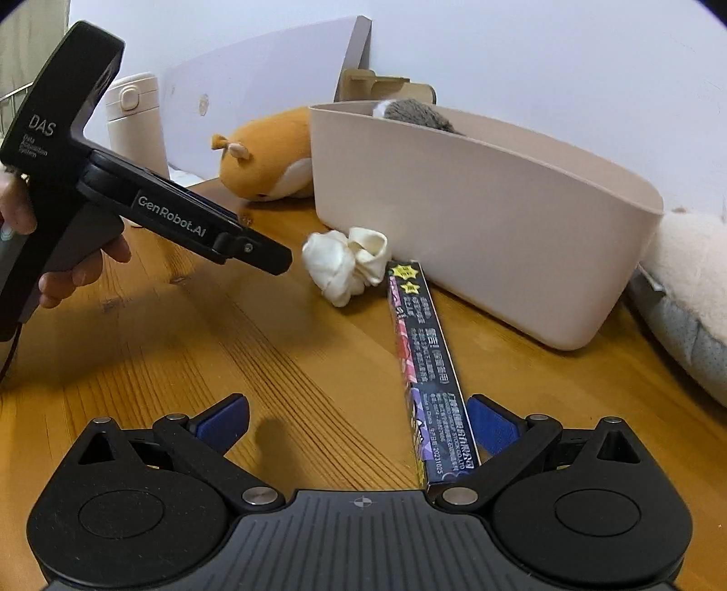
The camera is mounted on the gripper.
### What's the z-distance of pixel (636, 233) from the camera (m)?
0.132

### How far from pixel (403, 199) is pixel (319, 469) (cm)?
18.2

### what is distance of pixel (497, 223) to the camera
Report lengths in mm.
187

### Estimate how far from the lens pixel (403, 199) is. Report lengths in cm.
22.9

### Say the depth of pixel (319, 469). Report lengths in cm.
14.3

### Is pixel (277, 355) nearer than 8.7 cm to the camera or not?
no

